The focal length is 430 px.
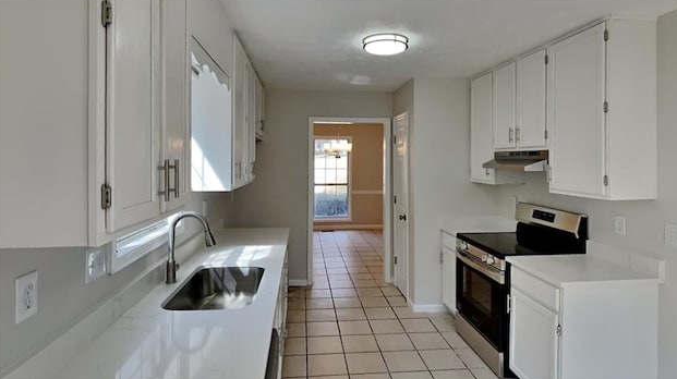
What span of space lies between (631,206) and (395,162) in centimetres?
277

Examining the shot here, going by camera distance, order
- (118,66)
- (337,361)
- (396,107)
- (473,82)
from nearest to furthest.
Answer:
(118,66), (337,361), (473,82), (396,107)

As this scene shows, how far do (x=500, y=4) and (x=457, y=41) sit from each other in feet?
2.34

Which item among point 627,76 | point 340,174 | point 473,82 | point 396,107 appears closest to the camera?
point 627,76

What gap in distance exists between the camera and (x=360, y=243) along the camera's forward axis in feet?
27.1

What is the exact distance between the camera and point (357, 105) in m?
5.12

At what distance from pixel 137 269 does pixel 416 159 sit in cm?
297

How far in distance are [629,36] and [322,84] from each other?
2879 millimetres

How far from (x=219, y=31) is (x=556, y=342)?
255 centimetres

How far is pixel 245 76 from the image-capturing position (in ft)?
10.7

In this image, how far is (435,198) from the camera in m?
4.33

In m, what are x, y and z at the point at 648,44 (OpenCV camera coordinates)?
(1.80, -0.85, 2.48)

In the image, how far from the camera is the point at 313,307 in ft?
14.6

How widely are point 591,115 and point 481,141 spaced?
1.46m

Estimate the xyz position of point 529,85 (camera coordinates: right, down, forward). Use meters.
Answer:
(1.44, -0.79, 3.24)

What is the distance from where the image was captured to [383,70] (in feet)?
13.0

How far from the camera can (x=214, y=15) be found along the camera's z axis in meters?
2.19

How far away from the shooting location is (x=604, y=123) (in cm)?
251

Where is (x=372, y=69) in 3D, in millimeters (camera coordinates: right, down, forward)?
(309, -1100, 3914)

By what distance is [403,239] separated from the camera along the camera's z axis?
4.83 meters

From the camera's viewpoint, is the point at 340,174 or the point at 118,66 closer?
the point at 118,66

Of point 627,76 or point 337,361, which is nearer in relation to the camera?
point 627,76

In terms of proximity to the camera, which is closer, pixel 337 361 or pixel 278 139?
pixel 337 361
